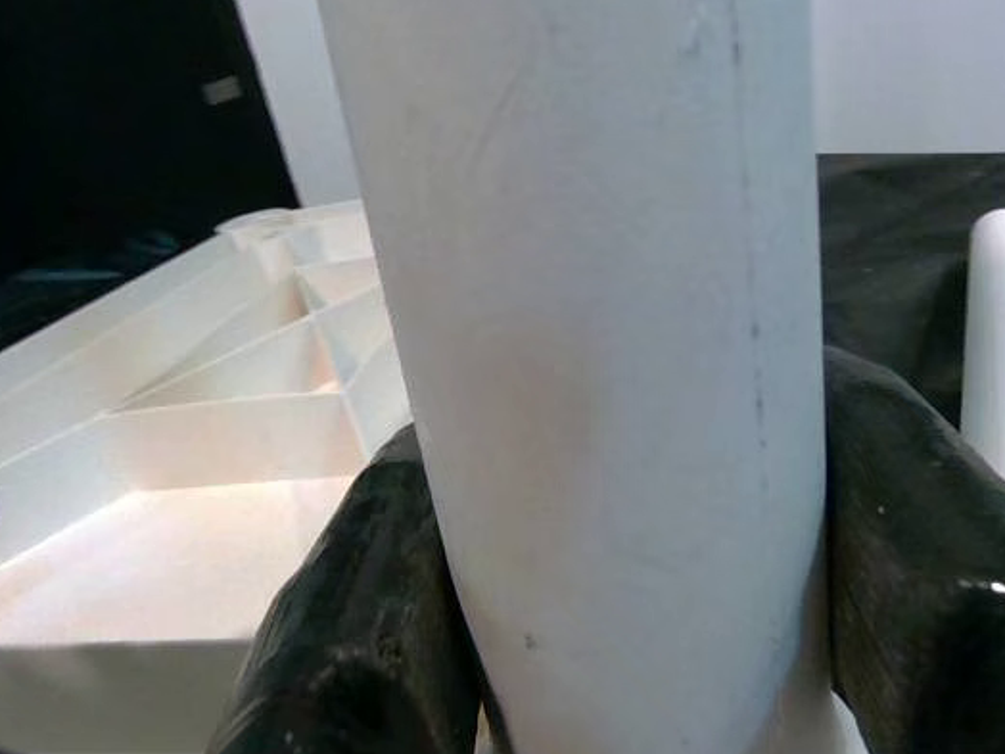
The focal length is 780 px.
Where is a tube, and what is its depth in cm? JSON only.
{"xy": [593, 254], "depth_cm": 5.4}
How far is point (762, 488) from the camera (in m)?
0.06
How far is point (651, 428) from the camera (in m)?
0.06
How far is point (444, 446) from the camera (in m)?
0.06
